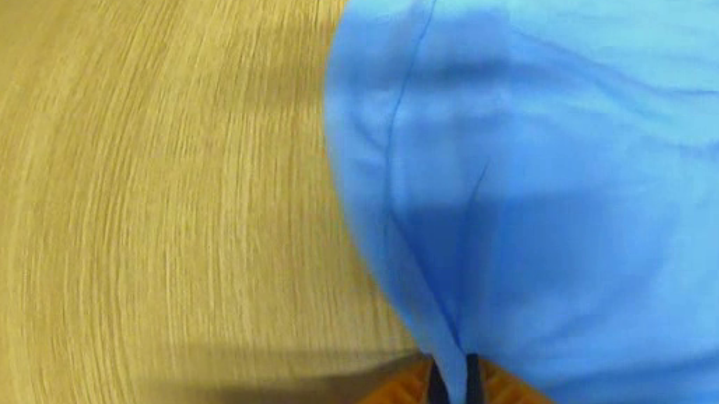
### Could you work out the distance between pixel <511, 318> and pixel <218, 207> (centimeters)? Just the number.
11.9

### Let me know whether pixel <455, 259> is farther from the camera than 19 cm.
nope

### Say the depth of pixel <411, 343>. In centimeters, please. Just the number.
14.4

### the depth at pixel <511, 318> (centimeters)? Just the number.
14.0

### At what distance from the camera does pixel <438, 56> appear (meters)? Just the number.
0.179

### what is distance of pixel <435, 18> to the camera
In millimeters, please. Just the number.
187

